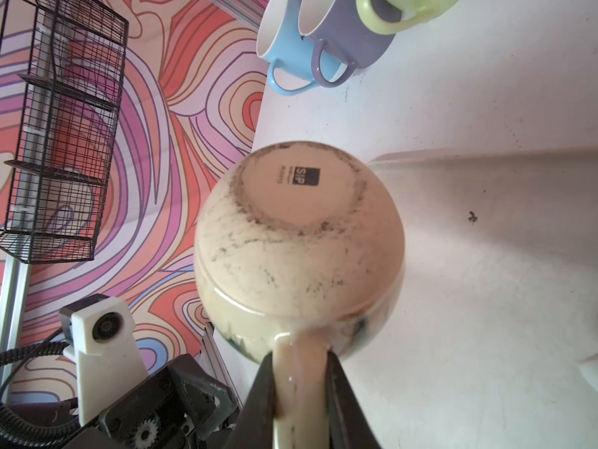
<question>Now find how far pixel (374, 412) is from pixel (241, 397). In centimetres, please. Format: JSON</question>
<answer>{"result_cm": 31.2}</answer>
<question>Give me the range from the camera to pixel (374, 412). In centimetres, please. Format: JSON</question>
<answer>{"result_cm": 23.2}</answer>
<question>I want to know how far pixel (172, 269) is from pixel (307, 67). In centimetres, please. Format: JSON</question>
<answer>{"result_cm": 51.3}</answer>
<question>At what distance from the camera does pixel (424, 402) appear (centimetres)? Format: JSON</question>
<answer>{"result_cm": 19.8}</answer>
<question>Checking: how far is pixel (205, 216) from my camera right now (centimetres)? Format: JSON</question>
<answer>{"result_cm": 10.5}</answer>
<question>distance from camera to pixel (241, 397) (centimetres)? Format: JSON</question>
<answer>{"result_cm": 45.4}</answer>
